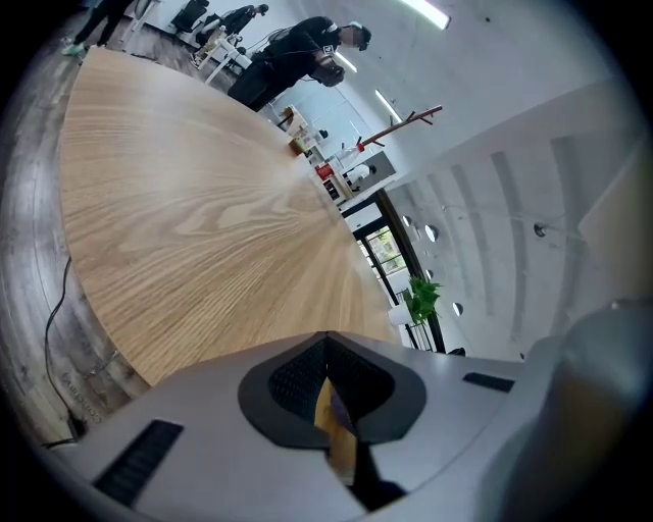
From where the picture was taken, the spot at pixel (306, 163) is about 24.0 in away.
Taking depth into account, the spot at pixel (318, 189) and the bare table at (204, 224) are 20.6 in apart.
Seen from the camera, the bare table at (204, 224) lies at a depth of 4.5 in.
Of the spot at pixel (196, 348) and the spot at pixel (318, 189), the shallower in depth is the spot at pixel (196, 348).
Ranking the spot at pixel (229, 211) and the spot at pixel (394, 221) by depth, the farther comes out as the spot at pixel (394, 221).
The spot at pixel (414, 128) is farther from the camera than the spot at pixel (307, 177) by 111.0 in.
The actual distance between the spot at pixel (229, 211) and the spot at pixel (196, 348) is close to 5.1 in.
